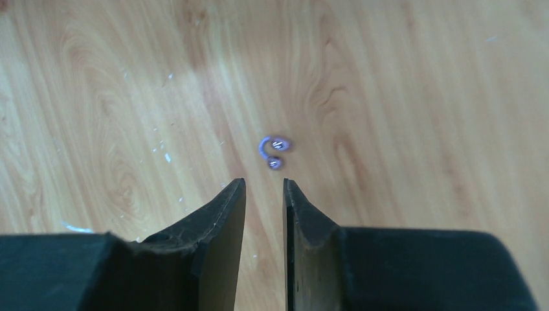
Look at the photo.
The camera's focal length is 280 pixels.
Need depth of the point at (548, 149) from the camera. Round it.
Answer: The z-distance from the camera to the point at (548, 149) is 23 centimeters.
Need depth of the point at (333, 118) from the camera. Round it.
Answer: The z-distance from the camera to the point at (333, 118) is 24 centimeters.
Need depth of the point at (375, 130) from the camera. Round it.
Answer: The z-distance from the camera to the point at (375, 130) is 24 centimeters.
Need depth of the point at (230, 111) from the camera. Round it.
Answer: The z-distance from the camera to the point at (230, 111) is 24 centimeters.
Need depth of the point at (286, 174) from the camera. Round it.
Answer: The z-distance from the camera to the point at (286, 174) is 24 centimeters.
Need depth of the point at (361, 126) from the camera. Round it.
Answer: The z-distance from the camera to the point at (361, 126) is 24 centimeters.
